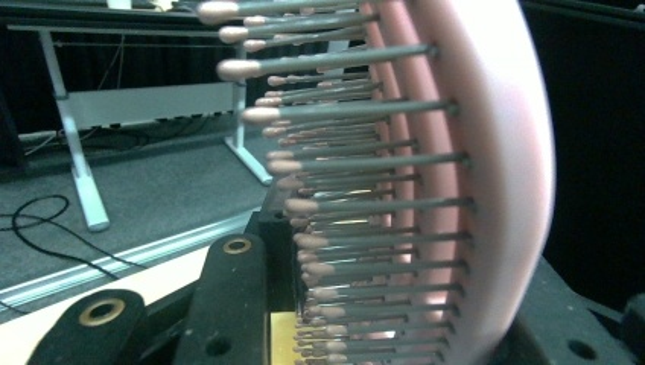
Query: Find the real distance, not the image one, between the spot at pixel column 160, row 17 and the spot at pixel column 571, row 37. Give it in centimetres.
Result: approximately 108.4 centimetres
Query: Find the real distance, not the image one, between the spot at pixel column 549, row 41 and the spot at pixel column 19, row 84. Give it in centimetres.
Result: approximately 188.1 centimetres
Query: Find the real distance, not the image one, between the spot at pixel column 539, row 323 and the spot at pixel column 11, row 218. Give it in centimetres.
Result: approximately 167.0 centimetres
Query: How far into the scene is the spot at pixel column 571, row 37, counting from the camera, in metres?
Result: approximately 0.841 metres
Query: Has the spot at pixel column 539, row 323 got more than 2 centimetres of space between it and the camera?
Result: yes
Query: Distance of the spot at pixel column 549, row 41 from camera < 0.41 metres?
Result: no
